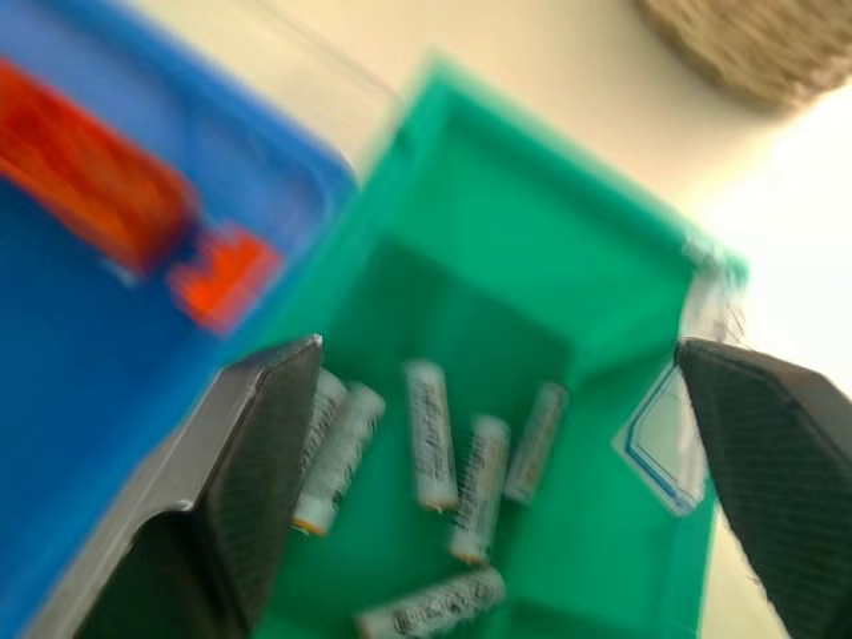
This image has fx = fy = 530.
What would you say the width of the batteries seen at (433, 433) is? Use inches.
0.6 in

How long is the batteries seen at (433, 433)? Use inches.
2.2 in

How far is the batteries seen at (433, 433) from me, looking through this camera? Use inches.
7.6 in

